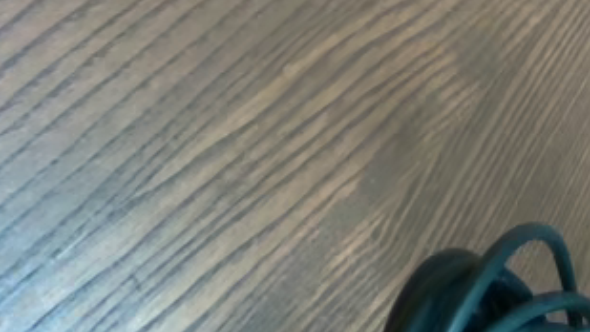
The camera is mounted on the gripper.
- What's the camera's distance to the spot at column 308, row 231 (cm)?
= 24.3
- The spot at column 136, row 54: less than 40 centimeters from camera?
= Yes
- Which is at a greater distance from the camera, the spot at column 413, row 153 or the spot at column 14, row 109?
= spot at column 413, row 153
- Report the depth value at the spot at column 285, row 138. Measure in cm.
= 25.7
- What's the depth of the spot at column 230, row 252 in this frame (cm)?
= 22.7
